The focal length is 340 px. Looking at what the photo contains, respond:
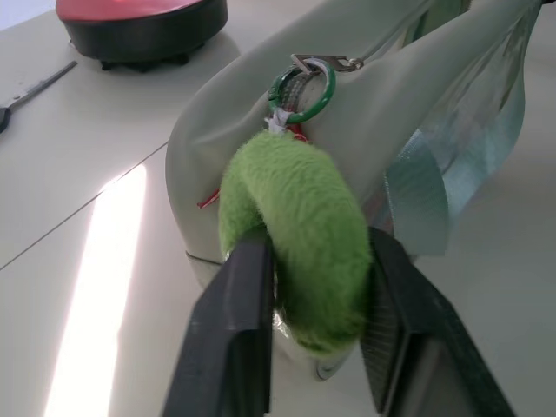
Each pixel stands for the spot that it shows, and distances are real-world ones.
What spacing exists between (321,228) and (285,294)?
18mm

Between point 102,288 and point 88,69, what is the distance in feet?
1.041

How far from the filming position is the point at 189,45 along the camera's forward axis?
406 mm

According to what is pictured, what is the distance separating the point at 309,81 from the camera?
0.111 m

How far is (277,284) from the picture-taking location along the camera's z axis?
3.09 inches

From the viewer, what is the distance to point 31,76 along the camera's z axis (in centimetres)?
42.0

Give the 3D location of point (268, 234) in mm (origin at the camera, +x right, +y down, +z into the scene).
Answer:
(-2, 6, 81)

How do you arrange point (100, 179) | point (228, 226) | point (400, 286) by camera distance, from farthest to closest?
1. point (100, 179)
2. point (228, 226)
3. point (400, 286)

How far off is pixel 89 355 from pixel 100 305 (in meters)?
0.034

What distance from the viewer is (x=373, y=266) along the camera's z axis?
0.072 m

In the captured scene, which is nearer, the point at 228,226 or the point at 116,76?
the point at 228,226

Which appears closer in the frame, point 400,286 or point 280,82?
point 400,286

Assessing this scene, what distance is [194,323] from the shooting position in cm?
6.1

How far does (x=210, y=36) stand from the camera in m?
0.421

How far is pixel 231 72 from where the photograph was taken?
0.131 m

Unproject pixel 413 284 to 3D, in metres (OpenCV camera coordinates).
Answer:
(0.026, 0.015, 0.066)

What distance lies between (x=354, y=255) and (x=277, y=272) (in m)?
0.018
